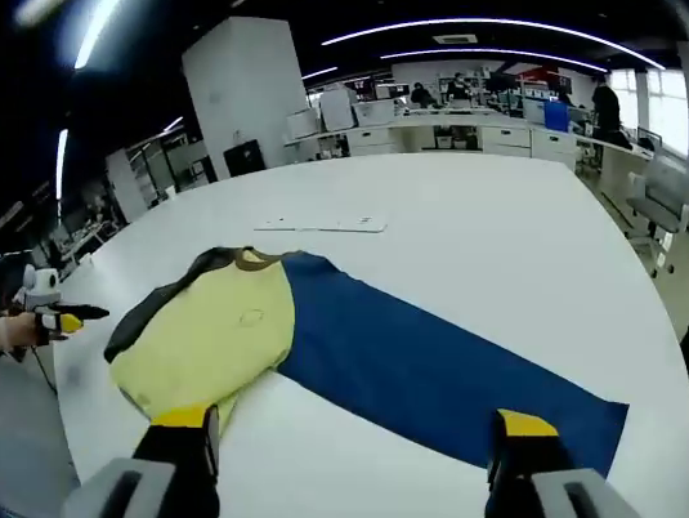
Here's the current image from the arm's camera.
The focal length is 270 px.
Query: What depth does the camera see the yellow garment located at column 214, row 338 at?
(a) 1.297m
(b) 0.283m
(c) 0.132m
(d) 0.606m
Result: b
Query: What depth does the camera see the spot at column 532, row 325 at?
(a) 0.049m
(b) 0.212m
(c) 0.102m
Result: b
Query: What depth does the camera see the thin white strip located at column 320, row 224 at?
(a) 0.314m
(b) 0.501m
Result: b
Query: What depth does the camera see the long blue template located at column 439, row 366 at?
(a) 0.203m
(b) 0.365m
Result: a
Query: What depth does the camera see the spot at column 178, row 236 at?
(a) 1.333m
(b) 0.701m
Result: b
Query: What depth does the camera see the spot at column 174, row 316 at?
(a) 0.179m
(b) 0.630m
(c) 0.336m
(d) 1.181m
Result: c
